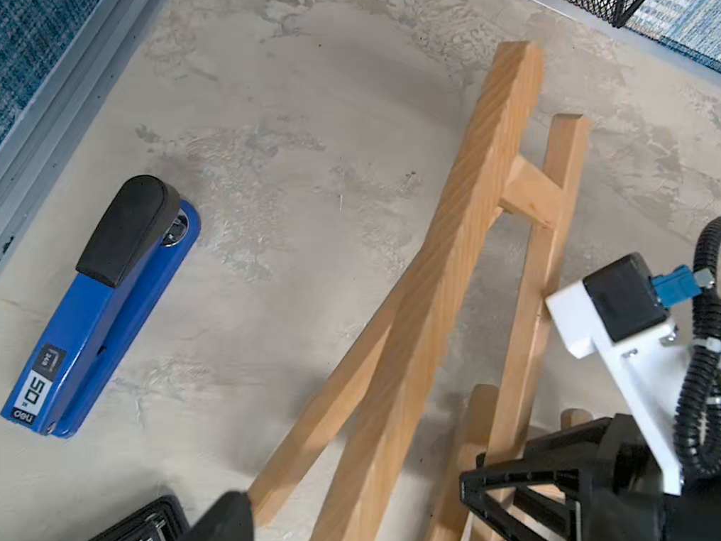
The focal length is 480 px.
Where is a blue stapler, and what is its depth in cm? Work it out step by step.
Pixel: (146, 231)
Edge pixels: (68, 289), (137, 332)
Size in the image = sqrt((137 - 68)^2 + (332 - 289)^2) = 81 px
Real size ≈ 5.0 cm
Depth = focal length * real size / size in the image = 480 * 5.0 / 81 = 29.6 cm
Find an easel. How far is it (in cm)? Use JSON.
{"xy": [492, 183], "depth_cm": 17.9}
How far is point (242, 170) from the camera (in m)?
0.361
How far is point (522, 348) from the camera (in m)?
0.244
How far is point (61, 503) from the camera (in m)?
0.276
